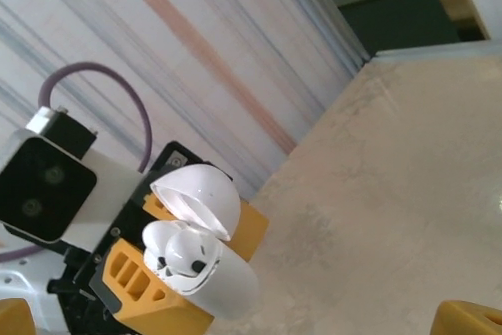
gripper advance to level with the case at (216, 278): 0.8 inches.
